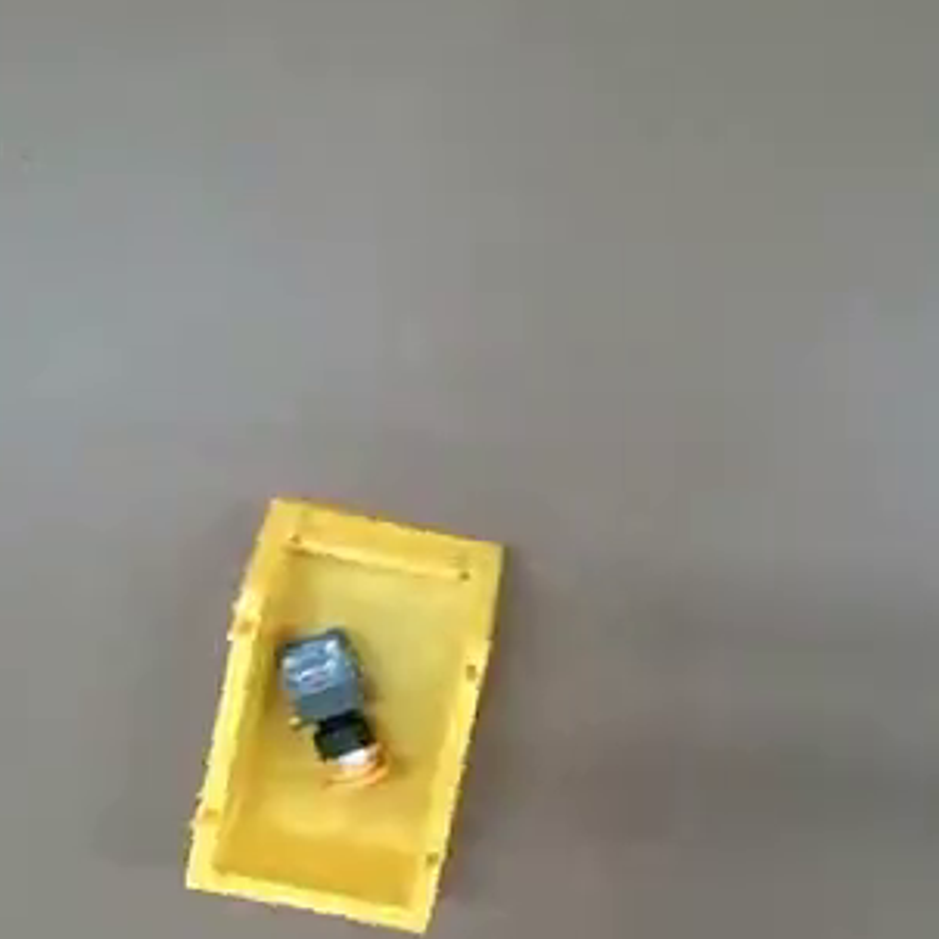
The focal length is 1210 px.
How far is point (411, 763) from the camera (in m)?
0.619
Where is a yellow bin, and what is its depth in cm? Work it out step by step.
Position in the image: (284, 837)
Edge pixels: (306, 907), (384, 520)
Size in the image = sqrt((384 - 306)^2 + (907 - 520)^2) = 395 px
Real size: about 18.5 cm
Depth = focal length * real size / size in the image = 1210 * 18.5 / 395 = 56.7 cm
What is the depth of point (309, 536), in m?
0.568
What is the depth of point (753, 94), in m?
0.595
